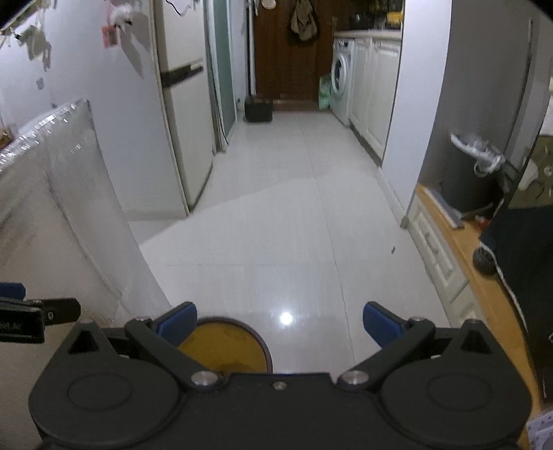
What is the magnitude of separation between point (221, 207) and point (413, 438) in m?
1.307

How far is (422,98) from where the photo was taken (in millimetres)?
855

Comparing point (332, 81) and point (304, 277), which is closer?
point (304, 277)

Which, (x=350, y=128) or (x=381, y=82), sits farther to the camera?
(x=350, y=128)

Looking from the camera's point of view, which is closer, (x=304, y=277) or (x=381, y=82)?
(x=304, y=277)

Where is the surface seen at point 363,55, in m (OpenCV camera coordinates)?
(0.586, -1.343, 1.454)

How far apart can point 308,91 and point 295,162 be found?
5.144 ft

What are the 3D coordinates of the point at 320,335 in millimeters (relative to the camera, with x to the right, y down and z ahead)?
(121, 313, 800)

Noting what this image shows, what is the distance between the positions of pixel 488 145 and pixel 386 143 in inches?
25.83

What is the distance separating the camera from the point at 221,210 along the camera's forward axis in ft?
4.132

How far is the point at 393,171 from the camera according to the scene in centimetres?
126.7

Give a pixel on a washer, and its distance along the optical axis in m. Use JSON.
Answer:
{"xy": [340, 74], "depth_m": 1.905}

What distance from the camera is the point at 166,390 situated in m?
0.047

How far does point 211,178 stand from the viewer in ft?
4.860

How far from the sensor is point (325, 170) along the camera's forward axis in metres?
1.561

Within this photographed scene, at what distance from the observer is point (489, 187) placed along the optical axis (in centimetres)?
73.7

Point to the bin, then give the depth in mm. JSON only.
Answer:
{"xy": [225, 350], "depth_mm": 640}

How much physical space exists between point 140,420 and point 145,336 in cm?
4.0

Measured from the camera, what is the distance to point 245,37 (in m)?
2.013
